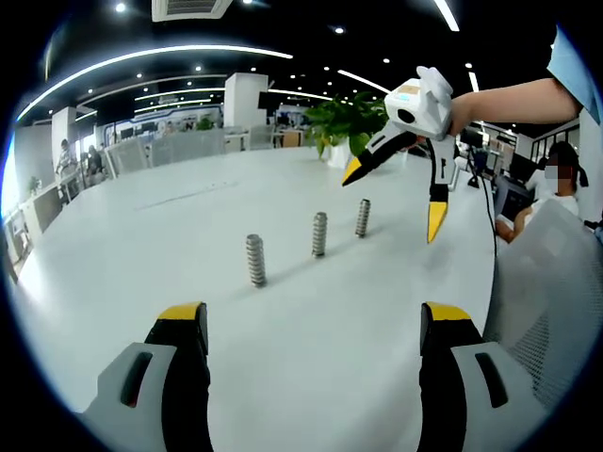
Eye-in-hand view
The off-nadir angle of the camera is 61°.
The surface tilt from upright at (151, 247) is 90°.
